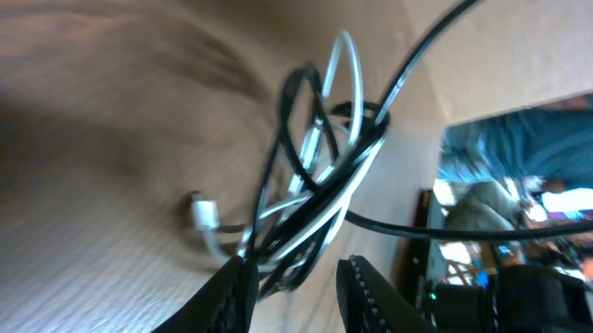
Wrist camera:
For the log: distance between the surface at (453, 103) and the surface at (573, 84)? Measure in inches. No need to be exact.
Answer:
9
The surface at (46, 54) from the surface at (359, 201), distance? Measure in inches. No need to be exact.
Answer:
11
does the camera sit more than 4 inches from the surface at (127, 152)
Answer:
Yes.
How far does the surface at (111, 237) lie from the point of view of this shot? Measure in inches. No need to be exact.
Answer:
5
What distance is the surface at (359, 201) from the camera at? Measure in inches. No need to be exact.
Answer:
13
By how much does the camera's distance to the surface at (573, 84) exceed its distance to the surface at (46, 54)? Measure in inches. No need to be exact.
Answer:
20
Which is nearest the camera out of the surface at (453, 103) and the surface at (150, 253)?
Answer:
surface at (150, 253)
